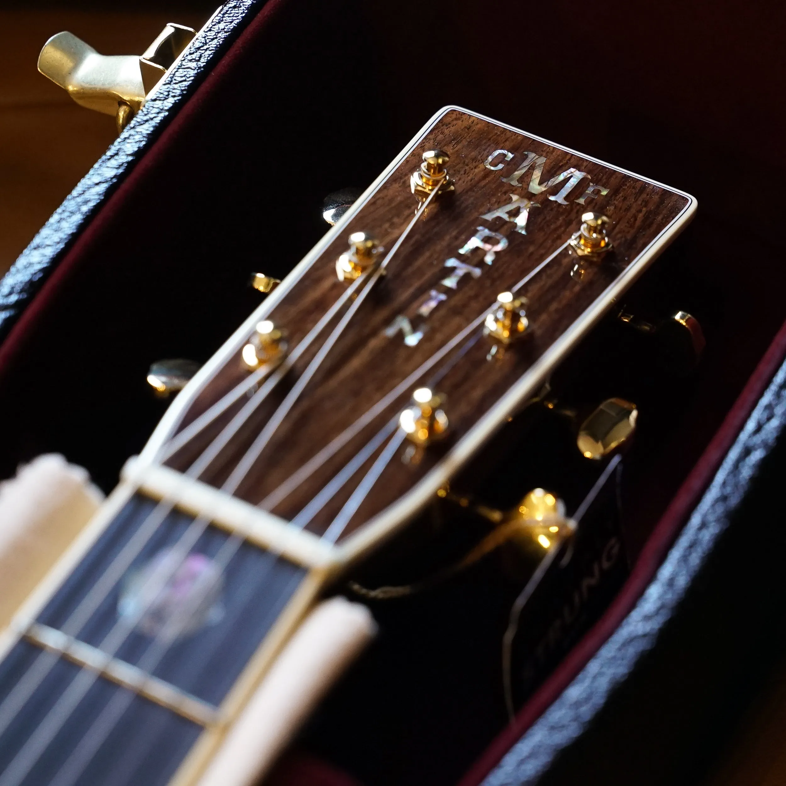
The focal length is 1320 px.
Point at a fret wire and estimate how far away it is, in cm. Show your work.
Position in the image: (123, 674)
Opposite edges: (27, 629), (216, 718)
Span in the image = sqrt((216 - 27)**2 + (718 - 629)**2) = 209 px
Actual span ~ 4.6 cm
Distance = focal length * actual span / span in the image = 1320 * 4.6 / 209 = 29.1 cm
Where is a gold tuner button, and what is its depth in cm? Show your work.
Position in the image: (542, 519)
Opposite edges: (519, 502), (565, 536)
Span in the image = sqrt((565 - 519)**2 + (536 - 502)**2) = 57 px
Actual span ~ 1.4 cm
Distance = focal length * actual span / span in the image = 1320 * 1.4 / 57 = 32.4 cm
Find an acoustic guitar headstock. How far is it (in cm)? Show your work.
Position in the image: (415, 328)
Opposite edges: (159, 493), (611, 167)
Span in the image = sqrt((611 - 159)**2 + (493 - 167)**2) = 557 px
Actual span ~ 14.4 cm
Distance = focal length * actual span / span in the image = 1320 * 14.4 / 557 = 34.1 cm
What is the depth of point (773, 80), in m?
0.421
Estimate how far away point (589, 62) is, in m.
0.455
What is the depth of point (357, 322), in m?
0.343
